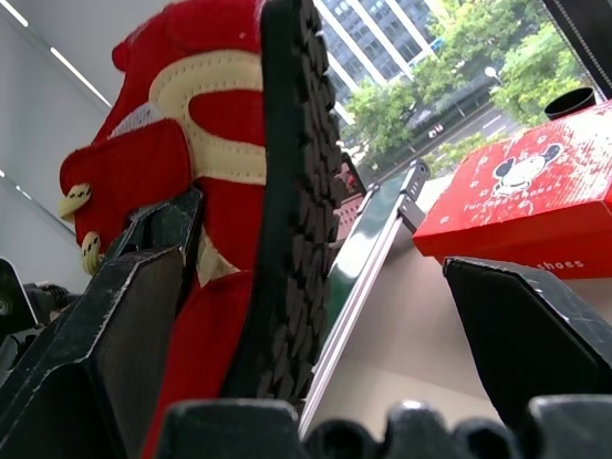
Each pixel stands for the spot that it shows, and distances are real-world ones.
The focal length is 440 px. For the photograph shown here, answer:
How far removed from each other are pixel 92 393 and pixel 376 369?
383 millimetres

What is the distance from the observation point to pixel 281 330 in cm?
11.1

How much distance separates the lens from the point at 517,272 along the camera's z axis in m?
0.080

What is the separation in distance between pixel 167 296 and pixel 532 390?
0.233 feet

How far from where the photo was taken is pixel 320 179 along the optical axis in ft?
0.415

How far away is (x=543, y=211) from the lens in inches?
12.62

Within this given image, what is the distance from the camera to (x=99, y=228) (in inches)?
6.34

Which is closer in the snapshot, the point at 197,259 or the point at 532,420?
the point at 532,420

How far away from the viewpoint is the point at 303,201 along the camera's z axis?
0.116 m

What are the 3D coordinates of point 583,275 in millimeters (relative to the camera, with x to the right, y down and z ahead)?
(213, 36, 343)

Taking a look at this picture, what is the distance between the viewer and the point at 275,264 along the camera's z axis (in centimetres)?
11.4

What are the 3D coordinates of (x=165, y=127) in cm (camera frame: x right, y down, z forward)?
(-4.5, -3.3, 13.9)

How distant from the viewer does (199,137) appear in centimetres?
13.7

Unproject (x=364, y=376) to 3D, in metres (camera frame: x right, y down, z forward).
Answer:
(0.056, 0.142, 0.419)

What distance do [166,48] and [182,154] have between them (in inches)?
1.39

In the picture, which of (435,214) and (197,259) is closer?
(197,259)

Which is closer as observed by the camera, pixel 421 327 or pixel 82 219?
pixel 82 219

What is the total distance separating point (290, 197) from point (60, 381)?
7.1cm

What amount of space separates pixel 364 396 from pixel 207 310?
0.313m

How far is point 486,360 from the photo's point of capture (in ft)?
0.290

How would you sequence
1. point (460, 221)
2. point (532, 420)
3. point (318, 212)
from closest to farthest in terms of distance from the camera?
point (532, 420)
point (318, 212)
point (460, 221)

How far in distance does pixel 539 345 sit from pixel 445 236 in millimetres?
343

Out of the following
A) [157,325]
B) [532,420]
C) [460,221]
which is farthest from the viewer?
[460,221]
